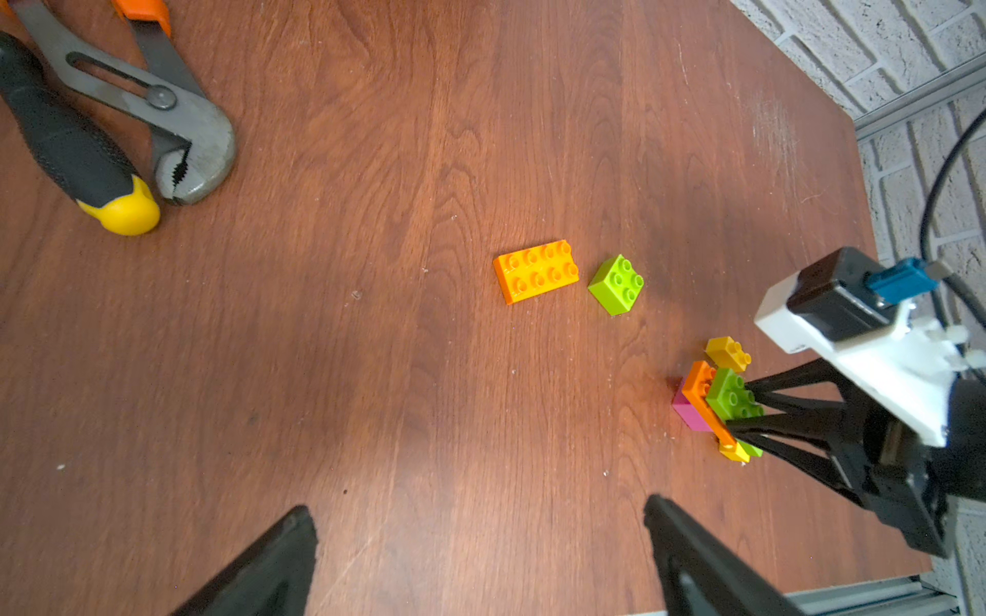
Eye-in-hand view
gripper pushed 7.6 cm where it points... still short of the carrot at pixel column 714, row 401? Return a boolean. true
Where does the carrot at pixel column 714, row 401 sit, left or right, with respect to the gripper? right
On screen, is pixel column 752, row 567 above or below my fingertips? below
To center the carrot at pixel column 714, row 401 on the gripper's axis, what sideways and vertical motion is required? right by 18.4 cm and down by 9.4 cm
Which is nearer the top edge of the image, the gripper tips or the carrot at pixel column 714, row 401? the carrot at pixel column 714, row 401
